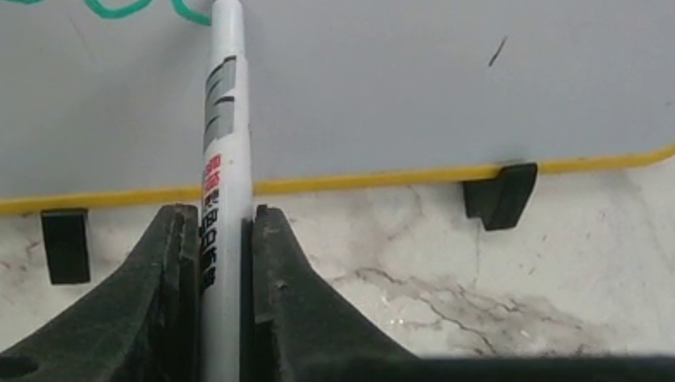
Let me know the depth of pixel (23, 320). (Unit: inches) Approximately 9.7 in.
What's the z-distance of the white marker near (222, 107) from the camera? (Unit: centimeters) Around 15.9 cm.
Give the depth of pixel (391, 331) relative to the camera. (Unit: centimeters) Roughly 29.0 cm.
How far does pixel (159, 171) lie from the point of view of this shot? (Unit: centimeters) 23.4 cm.
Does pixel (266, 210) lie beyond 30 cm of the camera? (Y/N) N
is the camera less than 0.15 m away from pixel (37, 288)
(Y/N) N
